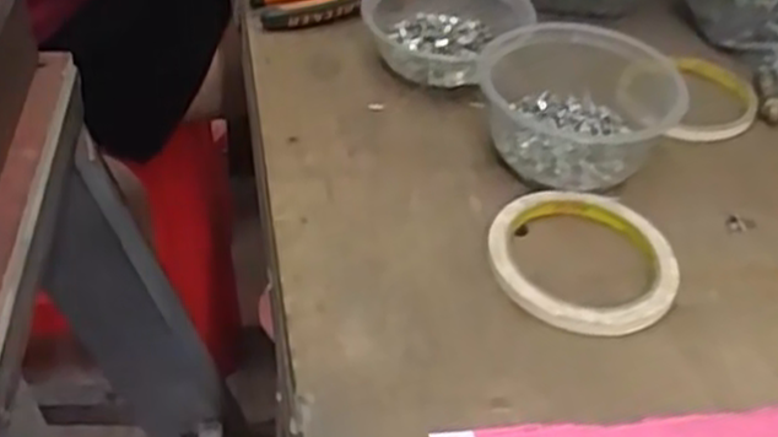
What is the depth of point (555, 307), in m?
0.51
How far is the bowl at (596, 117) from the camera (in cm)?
58.6
